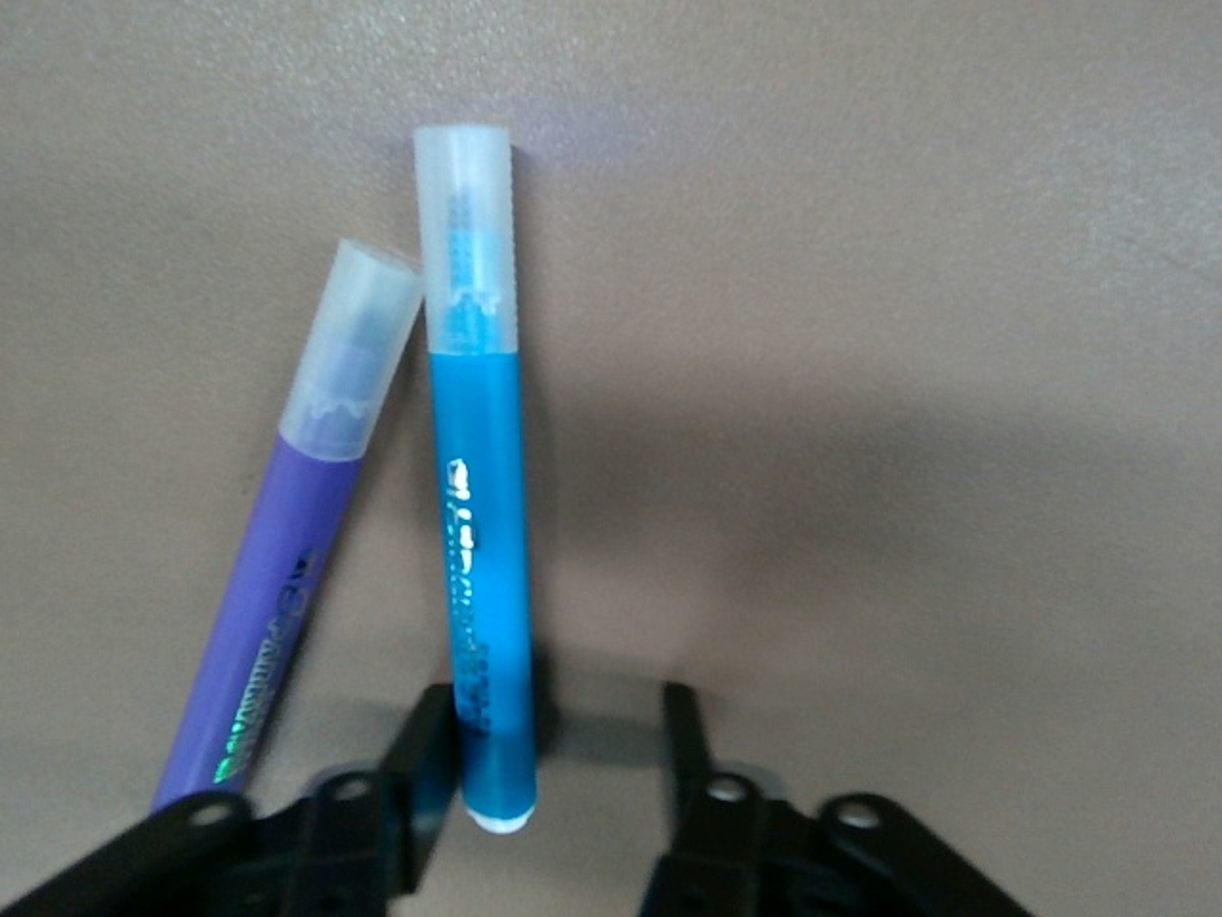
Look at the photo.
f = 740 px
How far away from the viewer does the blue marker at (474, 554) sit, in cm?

13 centimetres

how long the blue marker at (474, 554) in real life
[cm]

13 centimetres

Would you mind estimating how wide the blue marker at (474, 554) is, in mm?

14 millimetres

